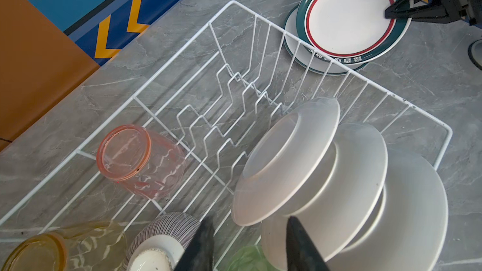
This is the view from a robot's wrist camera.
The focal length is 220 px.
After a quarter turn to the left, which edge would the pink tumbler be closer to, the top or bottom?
bottom

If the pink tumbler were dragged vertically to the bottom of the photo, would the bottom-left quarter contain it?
yes

